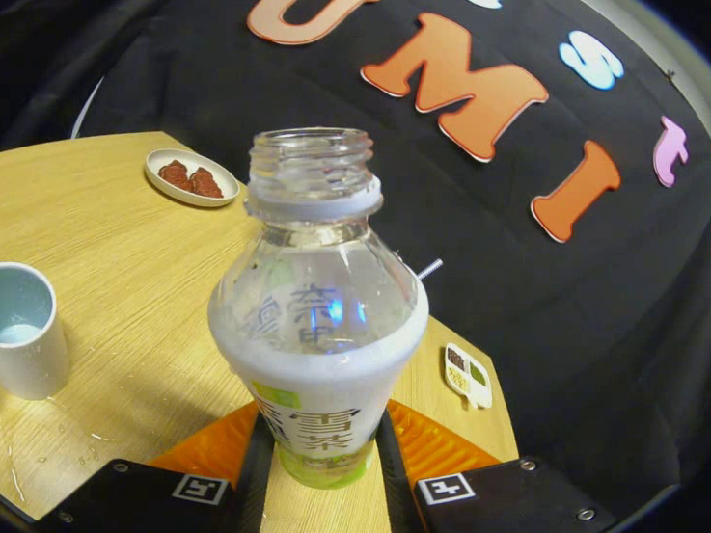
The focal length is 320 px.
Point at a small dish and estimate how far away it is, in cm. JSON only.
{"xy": [161, 156], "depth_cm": 54.8}
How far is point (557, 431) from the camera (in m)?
0.692
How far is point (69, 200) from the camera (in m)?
0.342
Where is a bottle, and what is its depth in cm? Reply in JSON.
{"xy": [320, 306], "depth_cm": 7.2}
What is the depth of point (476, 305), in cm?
74.0
